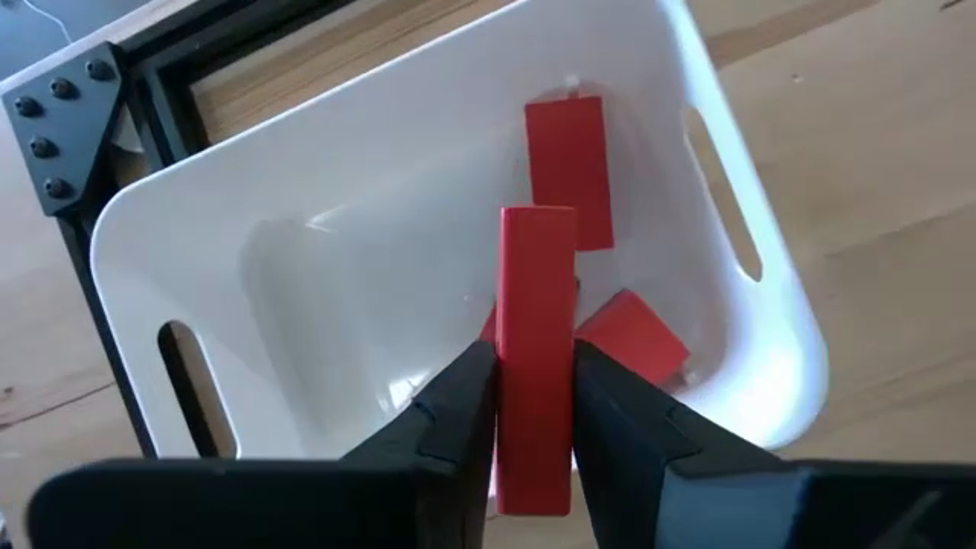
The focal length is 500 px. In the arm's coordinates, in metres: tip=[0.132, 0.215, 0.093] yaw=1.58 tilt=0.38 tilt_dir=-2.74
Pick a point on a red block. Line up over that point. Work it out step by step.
Red block: at (537, 282)
Going straight down, the gripper lands at: (536, 365)
Gap right in the picture ≈ 0.001 m
Gap up in the picture ≈ 0.019 m
Picture right, in the arm's axes = (cos(yaw), sin(yaw)) = (cos(1.58), sin(1.58)) = (-0.009, 1.000)
Picture up, in the arm's axes = (-sin(yaw), cos(yaw)) = (-1.000, -0.009)
Move = gap right * picture right + gap up * picture up = 0.001 * (-0.009, 1.000) + 0.019 * (-1.000, -0.009) = (-0.019, 0.001) m
New position = tip + move = (0.132, 0.215) + (-0.019, 0.001) = (0.113, 0.216) m
Length of the move = sqrt((-0.019)^2 + 0.001^2) = 0.019 m
Lined up before moving (within 0.02 m)? 0.019 < 0.02, so yes
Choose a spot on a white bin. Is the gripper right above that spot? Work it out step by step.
White bin: at (307, 243)
Going straight down, the gripper lands at: (536, 365)
Gap right in the picture ≈ -0.113 m
Gap up in the picture ≈ 0.036 m
Picture right, in the arm's axes = (cos(yaw), sin(yaw)) = (cos(1.58), sin(1.58)) = (-0.009, 1.000)
Picture up, in the arm's axes = (-sin(yaw), cos(yaw)) = (-1.000, -0.009)
Move = gap right * picture right + gap up * picture up = -0.113 * (-0.009, 1.000) + 0.036 * (-1.000, -0.009) = (-0.035, -0.113) m
New position = tip + move = (0.132, 0.215) + (-0.035, -0.113) = (0.097, 0.102) m
Length of the move = sqrt((-0.035)^2 + (-0.113)^2) = 0.118 m
Lined up (within 0.02 m)? 0.118 >= 0.02, so no
